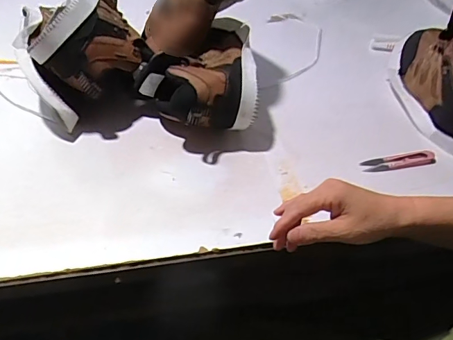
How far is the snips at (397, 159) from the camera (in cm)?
59.9
